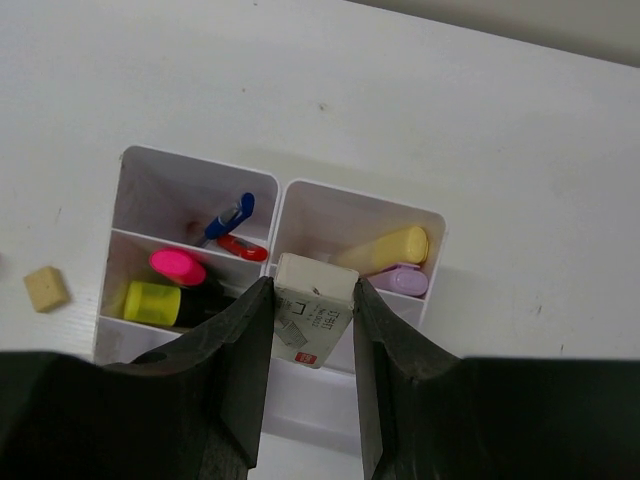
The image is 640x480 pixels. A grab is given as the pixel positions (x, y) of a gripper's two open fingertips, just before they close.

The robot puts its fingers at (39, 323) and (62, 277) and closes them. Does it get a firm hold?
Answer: No

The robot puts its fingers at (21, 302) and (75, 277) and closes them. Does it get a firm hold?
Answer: Yes

